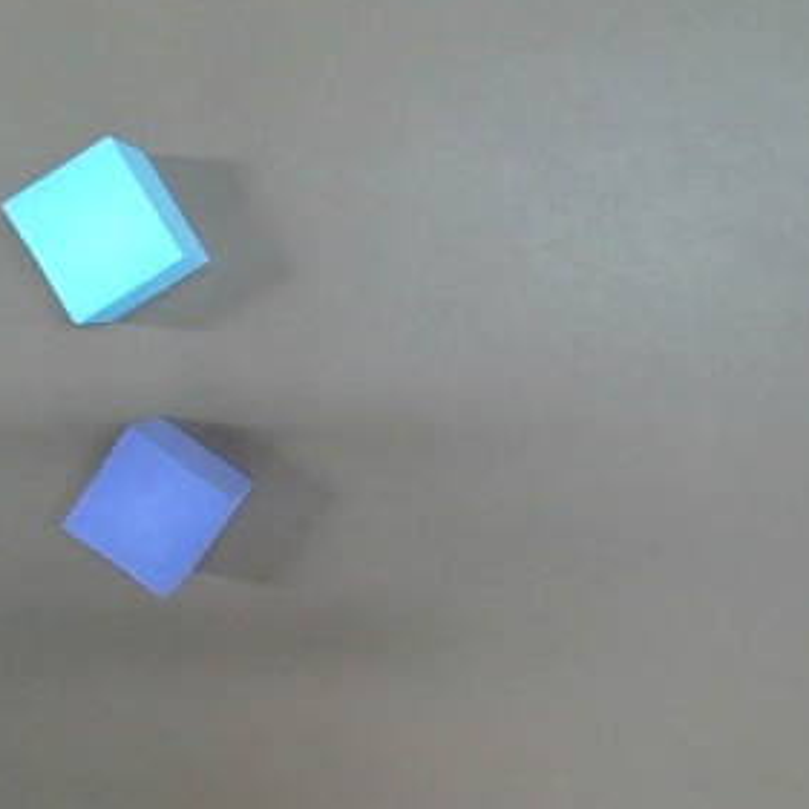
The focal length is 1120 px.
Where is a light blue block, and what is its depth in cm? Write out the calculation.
Position in the image: (99, 223)
Edge pixels: (62, 164), (146, 298)
Size in pixels = sqrt((146 - 62)^2 + (298 - 164)^2) = 158 px
Physical size ≈ 6.7 cm
Distance = focal length * physical size / size in pixels = 1120 * 6.7 / 158 = 47.5 cm
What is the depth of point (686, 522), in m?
0.580
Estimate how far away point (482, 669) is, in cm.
60.1
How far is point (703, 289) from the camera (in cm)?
55.2
